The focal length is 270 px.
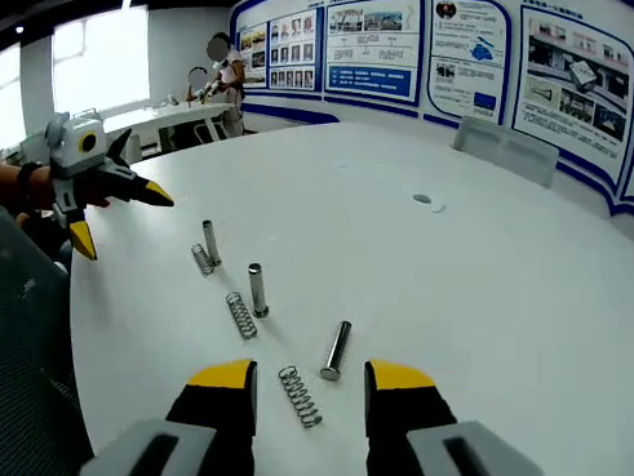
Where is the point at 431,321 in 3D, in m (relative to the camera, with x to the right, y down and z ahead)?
(0.119, 0.087, 0.256)

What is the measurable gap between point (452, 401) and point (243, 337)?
0.196 meters

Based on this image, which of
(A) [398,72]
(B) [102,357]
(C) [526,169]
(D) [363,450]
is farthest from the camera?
(A) [398,72]

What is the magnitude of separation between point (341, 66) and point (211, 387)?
296.4cm

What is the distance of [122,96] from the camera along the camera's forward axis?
9.630 ft

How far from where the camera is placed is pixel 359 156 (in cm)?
72.9

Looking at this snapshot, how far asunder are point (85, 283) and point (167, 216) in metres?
0.191

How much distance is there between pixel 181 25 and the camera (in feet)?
9.730

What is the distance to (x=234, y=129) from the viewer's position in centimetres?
244.8

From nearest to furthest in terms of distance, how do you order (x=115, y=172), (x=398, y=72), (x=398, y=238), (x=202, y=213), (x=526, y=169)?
(x=115, y=172), (x=398, y=238), (x=202, y=213), (x=526, y=169), (x=398, y=72)

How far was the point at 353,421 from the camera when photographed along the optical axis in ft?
0.563

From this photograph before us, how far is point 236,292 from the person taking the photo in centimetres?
28.3

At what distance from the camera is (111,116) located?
9.590 feet

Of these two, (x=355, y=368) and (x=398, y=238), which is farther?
(x=398, y=238)

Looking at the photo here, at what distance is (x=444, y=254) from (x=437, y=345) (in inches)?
6.34

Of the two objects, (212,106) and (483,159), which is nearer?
(483,159)

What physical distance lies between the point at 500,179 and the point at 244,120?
434.0 centimetres

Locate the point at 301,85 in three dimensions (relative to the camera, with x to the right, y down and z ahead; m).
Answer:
(-0.182, -1.852, 2.945)

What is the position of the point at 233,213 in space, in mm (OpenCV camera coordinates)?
(-137, -40, 431)

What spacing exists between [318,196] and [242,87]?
8.111 feet

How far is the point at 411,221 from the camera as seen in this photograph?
431mm

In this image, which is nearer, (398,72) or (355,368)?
(355,368)

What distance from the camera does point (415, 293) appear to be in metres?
0.291
